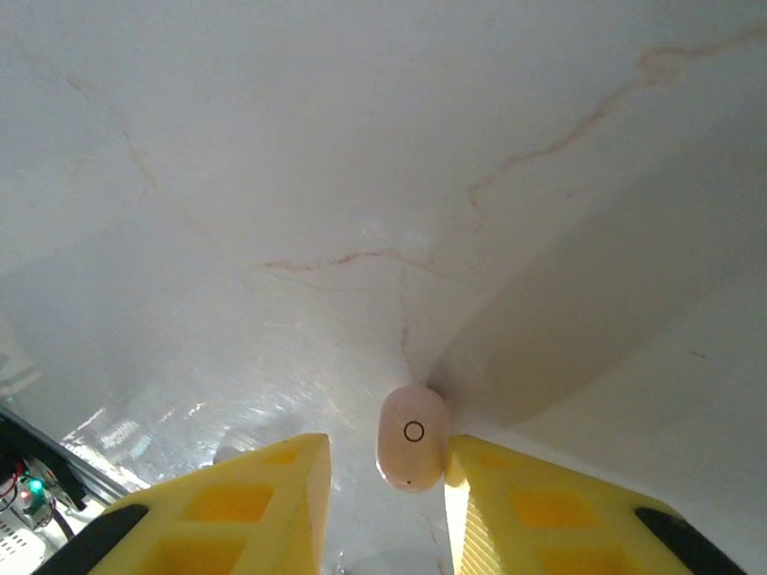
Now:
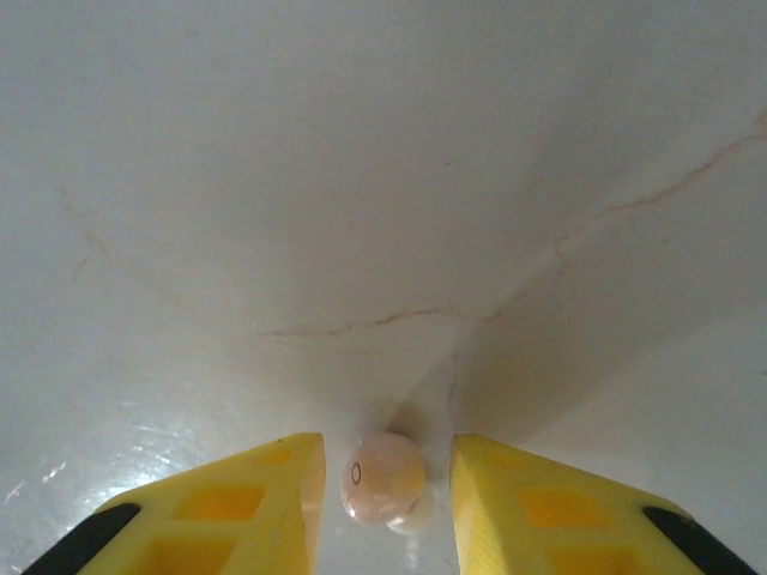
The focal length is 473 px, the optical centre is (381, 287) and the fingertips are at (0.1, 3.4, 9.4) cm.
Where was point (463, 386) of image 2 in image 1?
[411, 330]
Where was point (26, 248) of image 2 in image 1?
[105, 181]
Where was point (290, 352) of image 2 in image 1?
[278, 284]
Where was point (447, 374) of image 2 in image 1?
[396, 316]
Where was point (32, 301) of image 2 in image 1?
[110, 226]
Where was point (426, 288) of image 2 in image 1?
[369, 229]
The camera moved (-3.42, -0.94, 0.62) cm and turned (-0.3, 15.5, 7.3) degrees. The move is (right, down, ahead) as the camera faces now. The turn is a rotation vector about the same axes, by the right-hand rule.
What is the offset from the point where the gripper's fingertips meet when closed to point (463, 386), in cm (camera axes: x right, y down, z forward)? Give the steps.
Match in image 1: (411, 330)
Lens distortion: small
Corrected for the turn = (411, 330) rotated by (0.3, -15.5, -7.3) degrees = (287, 332)
Shift in x = 287 - 463 = -176 px
Pixels from centre = 287 - 381 = -94 px
Depth = (focal length · move right - pixels from centre · move ahead) / shift = (473 · (-3.42) - (-94) · 0.62) / (-176) = (-1617.66 - (-58.28)) / (-176) = -1559.38 / (-176) = 8.9 cm
Right of the camera = (x - centre x) · depth / focal length = (463 - 381) · 8.9 / 473 = 1.5 cm
Down from the camera = (y - centre y) · depth / focal length = (386 - 287) · 8.9 / 473 = 1.9 cm
Offset = (right, down, depth) - fingertips = (1.5, 1.9, 8.9) - (0.1, 3.4, 9.4) = (1.4, -1.5, -0.5) cm
If I closed now, would that point be between the fingertips? maybe
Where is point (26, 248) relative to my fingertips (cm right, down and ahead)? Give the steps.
Match in image 1: (105, 181)
Lens distortion: small
Corrected for the turn = (105, 181) rotated by (0.3, -15.5, -7.3) degrees = (-121, 207)
Shift in x = -121 - 26 = -147 px
Pixels from centre = -121 - 381 = -502 px
Depth = (focal length · move right - pixels from centre · move ahead) / shift = (473 · (-3.42) - (-502) · 0.62) / (-147) = (-1617.66 - (-311.24)) / (-147) = -1306.42 / (-147) = 8.9 cm
Right of the camera = (x - centre x) · depth / focal length = (26 - 381) · 8.9 / 473 = -6.7 cm
Down from the camera = (y - centre y) · depth / focal length = (248 - 287) · 8.9 / 473 = -0.7 cm
Offset = (right, down, depth) - fingertips = (-6.7, -0.7, 8.9) - (0.1, 3.4, 9.4) = (-6.8, -4.1, -0.5) cm
If I closed now, would that point be between the fingertips? no
